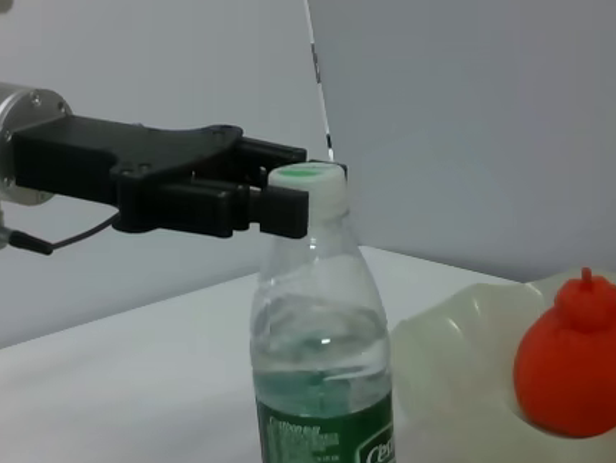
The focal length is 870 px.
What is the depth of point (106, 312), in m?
0.851
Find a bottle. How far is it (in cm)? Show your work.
Pixel: (319, 327)
Edge pixels: (251, 354), (389, 347)
Apparent span = √((389 - 251)² + (354 - 347)²) = 138 px
Real span ≈ 5.7 cm
Distance = focal length · real span / apparent span = 870 · 5.7 / 138 = 35.9 cm
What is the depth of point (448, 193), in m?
0.811
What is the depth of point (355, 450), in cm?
34.9
